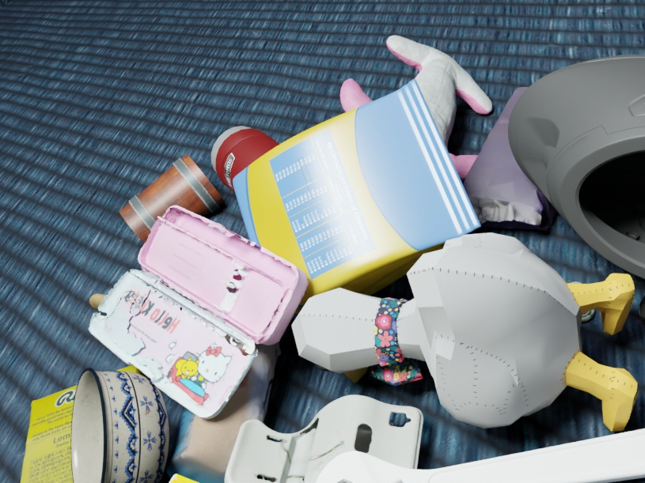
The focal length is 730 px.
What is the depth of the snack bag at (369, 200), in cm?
68.5
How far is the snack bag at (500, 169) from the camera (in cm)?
76.1
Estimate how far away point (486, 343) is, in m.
0.484
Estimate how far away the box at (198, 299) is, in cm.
66.8
